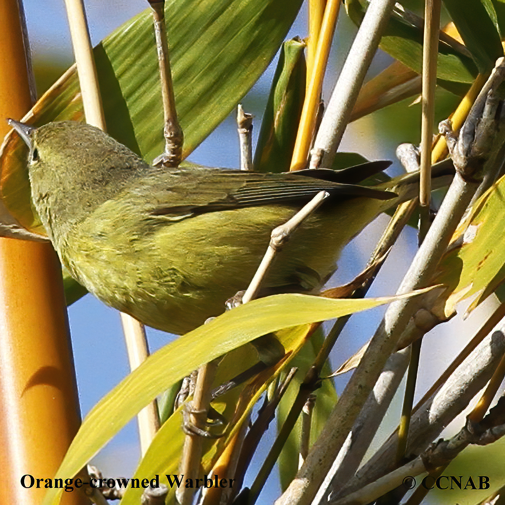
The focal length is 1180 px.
In this image, the depth of the point at column 473, row 37 is roughly 284 millimetres.
Seen from the camera, the bird lies at a depth of 292 millimetres.
In camera coordinates, the point at column 128, row 45 has a depth of 308 millimetres.
As far as I can tell, the point at column 253, row 38 is 312 millimetres from the camera.
Straight-line distance, the bird near column 185, row 225 to the point at column 215, row 331: 93 millimetres.
The point at column 215, row 331 lies at roughly 202 millimetres from the camera.
